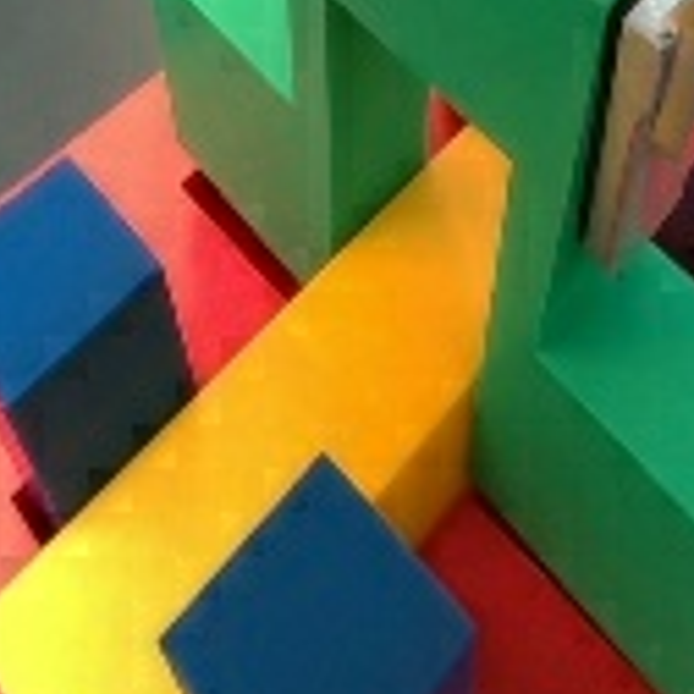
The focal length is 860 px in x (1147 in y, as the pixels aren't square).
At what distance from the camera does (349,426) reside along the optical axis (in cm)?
16.2

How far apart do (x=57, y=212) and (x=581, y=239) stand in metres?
0.090

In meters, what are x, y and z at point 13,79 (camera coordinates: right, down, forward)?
(-0.129, -0.078, 0.339)

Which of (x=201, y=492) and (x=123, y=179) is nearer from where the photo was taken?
(x=201, y=492)

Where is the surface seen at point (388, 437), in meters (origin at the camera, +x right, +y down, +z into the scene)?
(0.008, 0.012, 0.160)

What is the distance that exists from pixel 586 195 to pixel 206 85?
0.099m

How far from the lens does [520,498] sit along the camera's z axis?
16.5 centimetres

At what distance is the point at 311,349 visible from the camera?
171 mm

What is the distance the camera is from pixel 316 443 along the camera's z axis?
162mm

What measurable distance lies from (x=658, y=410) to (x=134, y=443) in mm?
96

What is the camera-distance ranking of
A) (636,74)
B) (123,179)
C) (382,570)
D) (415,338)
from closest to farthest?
(636,74) < (382,570) < (415,338) < (123,179)

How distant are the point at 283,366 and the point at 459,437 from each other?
36 mm

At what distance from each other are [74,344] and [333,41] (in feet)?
0.185

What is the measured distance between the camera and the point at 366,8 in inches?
5.07

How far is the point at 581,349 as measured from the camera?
0.448 ft

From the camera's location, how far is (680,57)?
9.4 centimetres

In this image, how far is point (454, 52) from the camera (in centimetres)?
11.7

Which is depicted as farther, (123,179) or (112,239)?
(123,179)

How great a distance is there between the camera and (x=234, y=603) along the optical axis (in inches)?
4.71

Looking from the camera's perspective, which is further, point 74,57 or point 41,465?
point 74,57

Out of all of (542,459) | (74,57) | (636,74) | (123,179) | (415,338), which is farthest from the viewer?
(74,57)

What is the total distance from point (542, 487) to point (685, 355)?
0.033m

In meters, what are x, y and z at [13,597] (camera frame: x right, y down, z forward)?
(-0.056, 0.031, 0.153)
